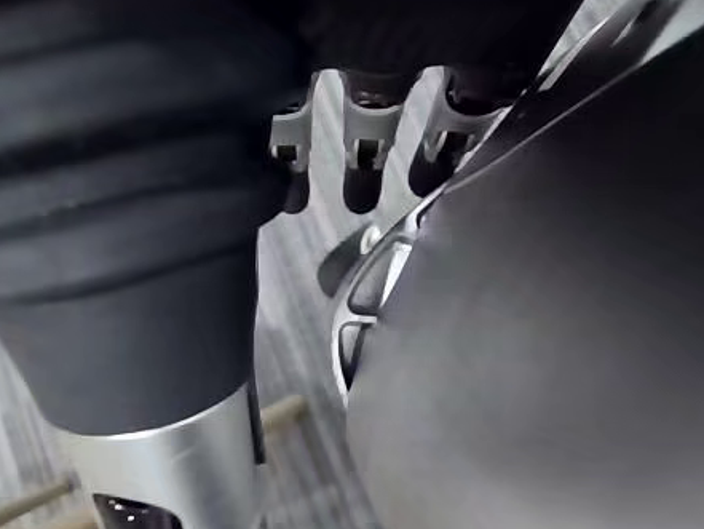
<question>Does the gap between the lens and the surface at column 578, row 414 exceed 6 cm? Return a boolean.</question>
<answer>True</answer>
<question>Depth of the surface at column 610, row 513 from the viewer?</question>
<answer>The surface at column 610, row 513 sits 7.2 cm from the camera.</answer>
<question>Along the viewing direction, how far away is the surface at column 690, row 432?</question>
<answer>The surface at column 690, row 432 has a depth from the camera of 6.9 cm.</answer>
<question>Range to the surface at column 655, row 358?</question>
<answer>The distance between the lens and the surface at column 655, row 358 is 7.5 cm.</answer>
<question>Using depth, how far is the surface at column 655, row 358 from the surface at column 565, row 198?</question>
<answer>The distance from the surface at column 655, row 358 to the surface at column 565, row 198 is 3.4 cm.</answer>
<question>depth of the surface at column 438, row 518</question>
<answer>The photo places the surface at column 438, row 518 at a depth of 9.3 cm.</answer>
